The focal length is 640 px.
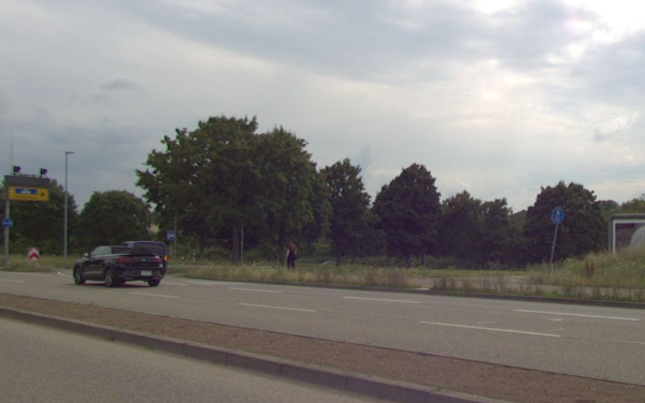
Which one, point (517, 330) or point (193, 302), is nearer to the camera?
point (517, 330)

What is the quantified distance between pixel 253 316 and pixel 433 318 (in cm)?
390

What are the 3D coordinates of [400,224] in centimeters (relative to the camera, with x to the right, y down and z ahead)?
(951, 269, 7680)

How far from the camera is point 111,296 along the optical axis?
857 inches

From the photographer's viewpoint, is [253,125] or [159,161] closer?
[159,161]

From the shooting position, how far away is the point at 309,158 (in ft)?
188

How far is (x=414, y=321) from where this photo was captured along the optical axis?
1251 centimetres

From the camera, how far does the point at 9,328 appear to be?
12.2 meters

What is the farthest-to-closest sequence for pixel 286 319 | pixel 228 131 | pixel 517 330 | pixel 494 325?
pixel 228 131 > pixel 286 319 > pixel 494 325 > pixel 517 330

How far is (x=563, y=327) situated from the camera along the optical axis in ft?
37.2

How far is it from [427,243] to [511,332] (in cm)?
6612

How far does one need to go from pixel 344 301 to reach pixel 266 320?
6.55 metres

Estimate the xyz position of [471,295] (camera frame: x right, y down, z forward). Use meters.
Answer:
(4.72, 2.89, 19.77)

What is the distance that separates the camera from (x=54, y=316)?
1269 centimetres

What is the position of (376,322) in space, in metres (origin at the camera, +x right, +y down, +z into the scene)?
(1.05, 2.29, 12.35)

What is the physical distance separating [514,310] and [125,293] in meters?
13.2

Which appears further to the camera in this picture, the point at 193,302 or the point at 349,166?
the point at 349,166

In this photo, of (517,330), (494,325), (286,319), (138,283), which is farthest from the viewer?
(138,283)

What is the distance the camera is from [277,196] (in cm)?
5525

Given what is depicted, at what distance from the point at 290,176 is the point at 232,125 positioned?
6487 mm

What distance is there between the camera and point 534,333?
10515 mm

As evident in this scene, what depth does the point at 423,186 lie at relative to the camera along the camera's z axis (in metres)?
79.0

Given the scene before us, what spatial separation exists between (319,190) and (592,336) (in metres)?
54.8
